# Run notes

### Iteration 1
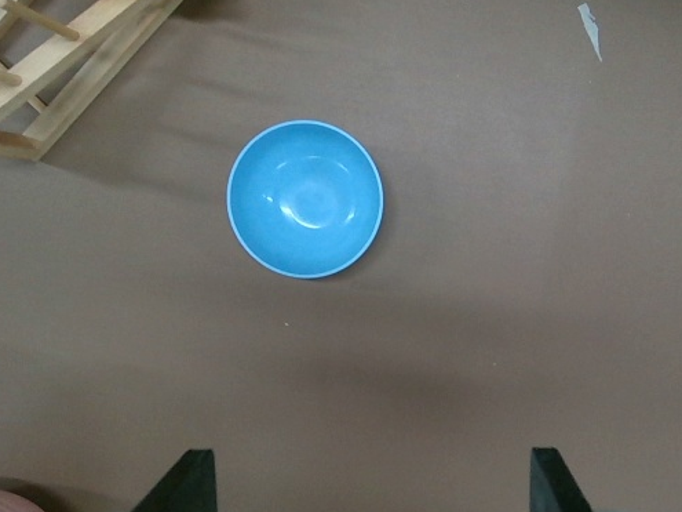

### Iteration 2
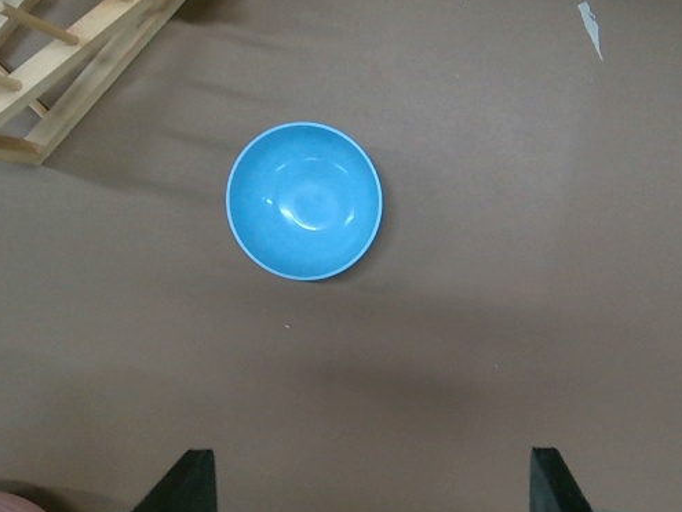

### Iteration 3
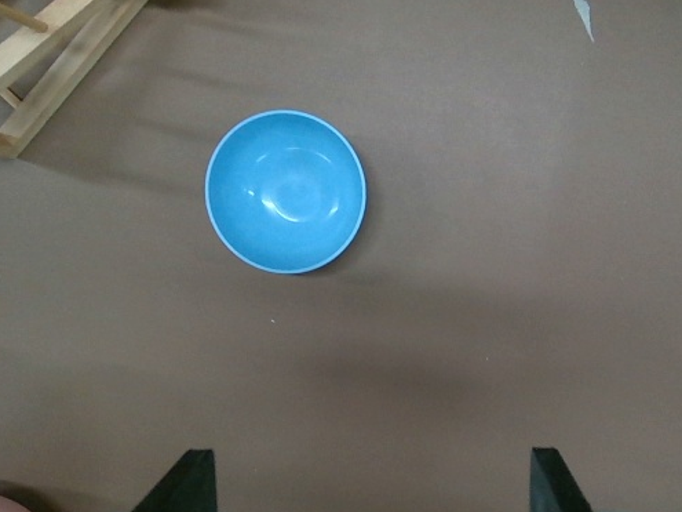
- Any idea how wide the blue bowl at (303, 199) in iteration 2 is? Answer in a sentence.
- Width-wise, the blue bowl at (303, 199) in iteration 2 comes in at 13.6 cm.
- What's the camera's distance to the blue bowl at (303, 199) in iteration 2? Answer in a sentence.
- The blue bowl at (303, 199) in iteration 2 is at a depth of 49.8 cm.
